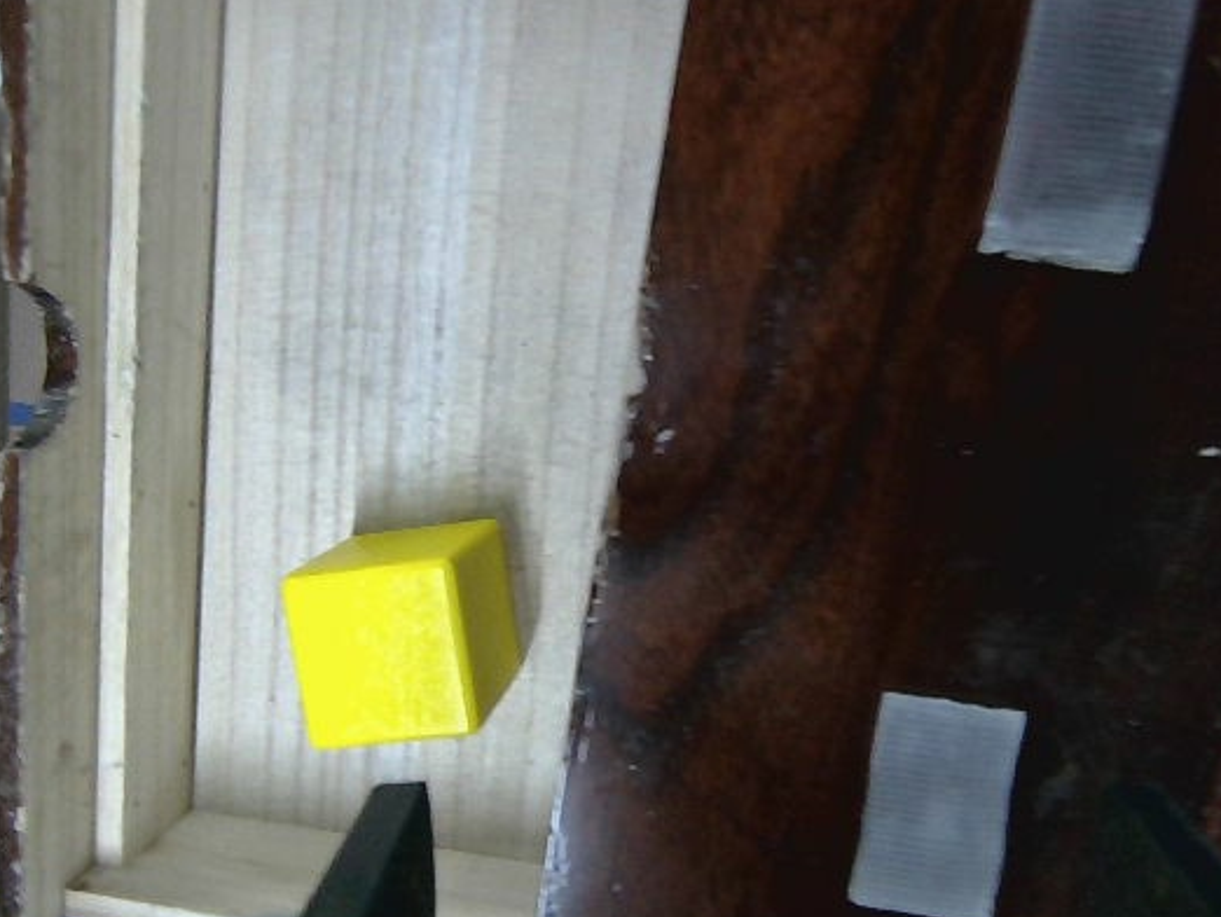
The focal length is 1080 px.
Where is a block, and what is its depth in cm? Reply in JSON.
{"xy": [398, 616], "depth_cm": 28.3}
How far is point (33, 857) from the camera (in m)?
0.299
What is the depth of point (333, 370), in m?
0.326
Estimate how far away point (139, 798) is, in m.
0.330
